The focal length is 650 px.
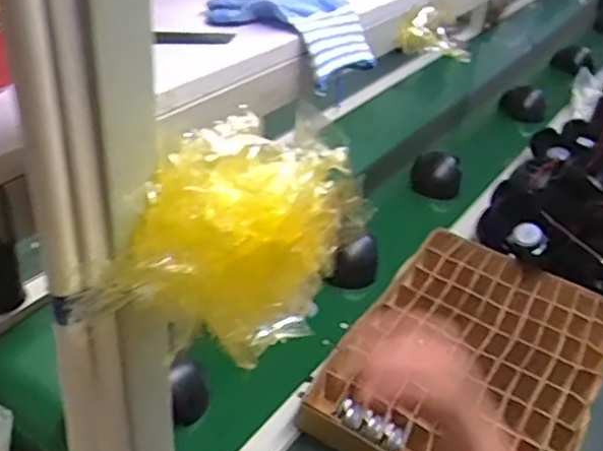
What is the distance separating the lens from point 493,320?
0.95 m

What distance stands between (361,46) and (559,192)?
675 millimetres

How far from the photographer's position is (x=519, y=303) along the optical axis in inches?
38.64

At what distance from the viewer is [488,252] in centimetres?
104.2

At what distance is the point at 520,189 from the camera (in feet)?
3.90

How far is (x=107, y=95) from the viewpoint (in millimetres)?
334

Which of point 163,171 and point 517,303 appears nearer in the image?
point 163,171

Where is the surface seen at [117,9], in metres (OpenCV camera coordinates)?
(-0.091, -0.106, 0.316)

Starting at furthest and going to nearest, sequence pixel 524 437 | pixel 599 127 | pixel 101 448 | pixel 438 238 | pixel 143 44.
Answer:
pixel 599 127 > pixel 438 238 > pixel 524 437 > pixel 101 448 > pixel 143 44

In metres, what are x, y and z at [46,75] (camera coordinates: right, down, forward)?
(-0.124, -0.073, 0.310)

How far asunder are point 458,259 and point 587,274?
0.20 m

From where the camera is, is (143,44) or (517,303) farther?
(517,303)

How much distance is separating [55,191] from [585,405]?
749mm

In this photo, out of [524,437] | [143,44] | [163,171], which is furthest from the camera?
[524,437]

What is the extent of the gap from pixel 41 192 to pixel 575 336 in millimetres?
828

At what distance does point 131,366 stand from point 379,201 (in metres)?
1.04

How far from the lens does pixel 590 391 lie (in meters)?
0.87

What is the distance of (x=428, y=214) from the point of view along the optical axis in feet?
4.48

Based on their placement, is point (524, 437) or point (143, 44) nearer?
point (143, 44)

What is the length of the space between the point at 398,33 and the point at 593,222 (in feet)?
1.99

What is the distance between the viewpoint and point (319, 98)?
560mm

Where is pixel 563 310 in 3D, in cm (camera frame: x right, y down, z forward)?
(39.1, 12.7, 97.9)

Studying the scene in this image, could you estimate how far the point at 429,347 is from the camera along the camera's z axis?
880mm
